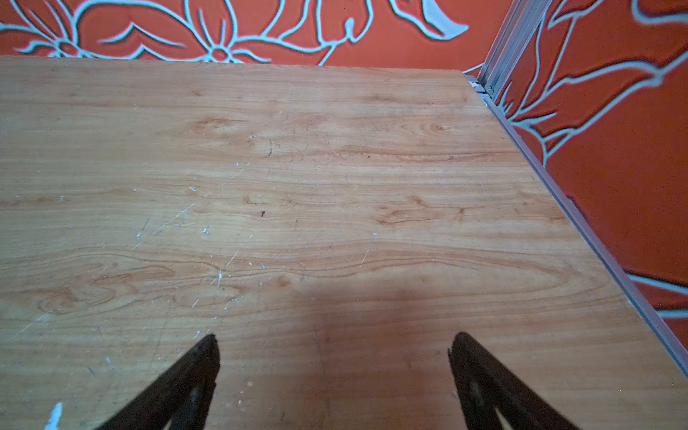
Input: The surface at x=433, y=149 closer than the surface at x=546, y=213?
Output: No.
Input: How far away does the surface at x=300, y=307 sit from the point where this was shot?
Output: About 16.9 centimetres.
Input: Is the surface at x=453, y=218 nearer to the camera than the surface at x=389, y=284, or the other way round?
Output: The surface at x=389, y=284.
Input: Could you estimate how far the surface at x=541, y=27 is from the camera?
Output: About 34.6 centimetres.
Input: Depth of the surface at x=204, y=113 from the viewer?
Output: About 29.8 centimetres.
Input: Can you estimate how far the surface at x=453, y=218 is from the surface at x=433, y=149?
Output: About 9.3 centimetres.
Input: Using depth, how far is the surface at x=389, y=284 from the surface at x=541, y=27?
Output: About 42.4 centimetres.
